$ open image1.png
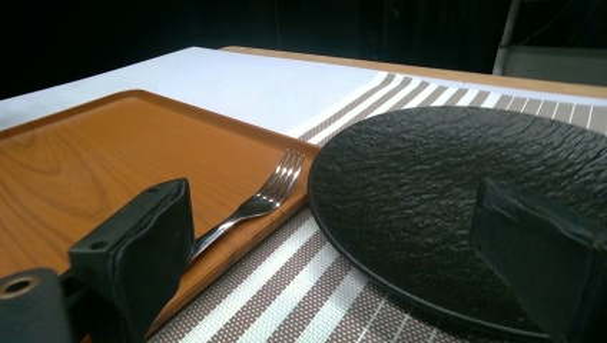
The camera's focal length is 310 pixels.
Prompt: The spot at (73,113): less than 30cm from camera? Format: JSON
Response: {"result": false}

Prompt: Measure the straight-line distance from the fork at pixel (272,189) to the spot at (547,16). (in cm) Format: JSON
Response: {"result_cm": 174.3}

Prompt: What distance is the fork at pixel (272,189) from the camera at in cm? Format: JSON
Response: {"result_cm": 23.1}

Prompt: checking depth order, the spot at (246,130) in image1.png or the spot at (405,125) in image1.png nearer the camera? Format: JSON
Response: {"result": "spot at (405,125) in image1.png"}

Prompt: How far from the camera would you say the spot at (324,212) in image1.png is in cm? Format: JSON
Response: {"result_cm": 18.2}

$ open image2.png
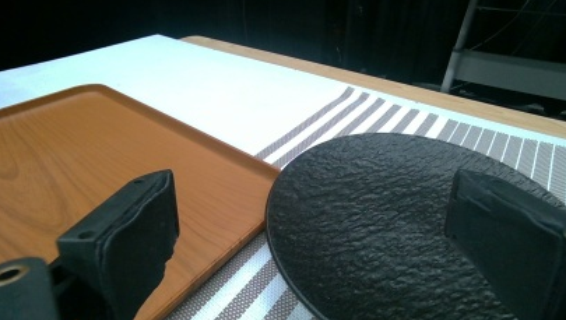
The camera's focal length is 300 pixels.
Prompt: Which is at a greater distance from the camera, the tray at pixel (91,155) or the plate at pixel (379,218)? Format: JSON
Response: {"result": "tray"}

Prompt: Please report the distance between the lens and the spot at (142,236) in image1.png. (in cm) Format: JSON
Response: {"result_cm": 6.6}

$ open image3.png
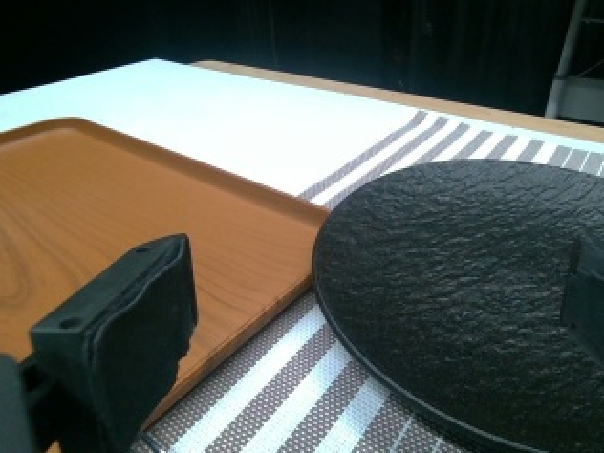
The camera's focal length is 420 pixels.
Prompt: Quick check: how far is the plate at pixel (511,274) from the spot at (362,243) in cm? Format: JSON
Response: {"result_cm": 7.8}

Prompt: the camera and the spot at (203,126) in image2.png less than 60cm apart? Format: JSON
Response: {"result": true}

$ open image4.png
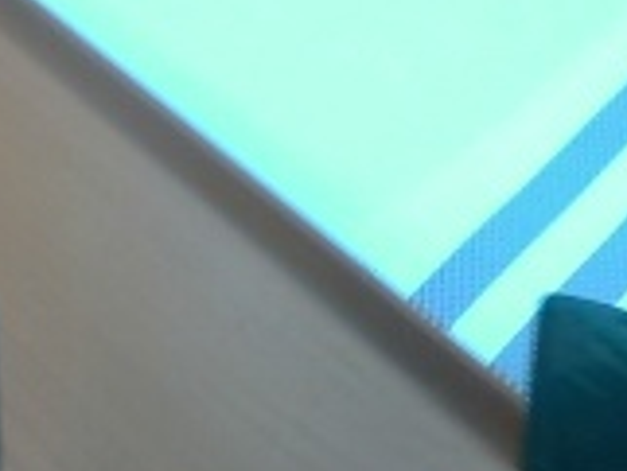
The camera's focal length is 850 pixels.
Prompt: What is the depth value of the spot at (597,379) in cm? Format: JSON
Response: {"result_cm": 8.9}

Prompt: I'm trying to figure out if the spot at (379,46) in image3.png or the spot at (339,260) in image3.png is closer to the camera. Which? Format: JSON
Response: {"result": "spot at (339,260) in image3.png"}

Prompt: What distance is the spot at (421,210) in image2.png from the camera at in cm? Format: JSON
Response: {"result_cm": 23.0}

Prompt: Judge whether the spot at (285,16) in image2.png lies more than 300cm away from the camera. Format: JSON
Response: {"result": false}

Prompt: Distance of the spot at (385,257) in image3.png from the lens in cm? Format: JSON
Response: {"result_cm": 21.8}

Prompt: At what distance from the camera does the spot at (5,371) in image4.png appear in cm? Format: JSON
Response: {"result_cm": 17.2}

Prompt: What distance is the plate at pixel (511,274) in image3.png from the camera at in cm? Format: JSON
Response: {"result_cm": 20.4}

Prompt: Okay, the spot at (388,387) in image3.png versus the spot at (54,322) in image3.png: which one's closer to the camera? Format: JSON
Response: {"result": "spot at (54,322) in image3.png"}

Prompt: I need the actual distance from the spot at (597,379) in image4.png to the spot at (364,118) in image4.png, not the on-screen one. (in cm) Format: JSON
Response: {"result_cm": 14.4}

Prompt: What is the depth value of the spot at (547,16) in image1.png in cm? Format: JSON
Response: {"result_cm": 137.5}

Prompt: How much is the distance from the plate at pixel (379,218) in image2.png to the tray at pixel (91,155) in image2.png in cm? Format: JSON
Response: {"result_cm": 28.5}

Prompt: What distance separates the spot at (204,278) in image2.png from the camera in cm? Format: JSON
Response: {"result_cm": 18.7}

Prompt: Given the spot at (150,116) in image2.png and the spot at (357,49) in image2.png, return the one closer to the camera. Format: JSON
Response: {"result": "spot at (150,116) in image2.png"}

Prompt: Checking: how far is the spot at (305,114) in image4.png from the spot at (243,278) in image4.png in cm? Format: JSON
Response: {"result_cm": 5.4}

